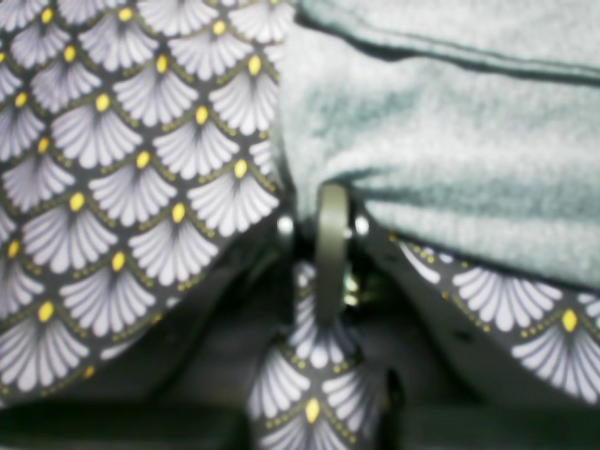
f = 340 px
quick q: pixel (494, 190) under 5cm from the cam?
No.
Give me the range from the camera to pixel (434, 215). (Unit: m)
Approximately 0.110m.
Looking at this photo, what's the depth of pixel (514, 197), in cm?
Approximately 10.7cm.
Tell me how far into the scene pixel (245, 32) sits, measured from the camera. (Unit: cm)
Approximately 14.0cm.
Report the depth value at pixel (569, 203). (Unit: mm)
Approximately 105mm.
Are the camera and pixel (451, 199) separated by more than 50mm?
Yes.
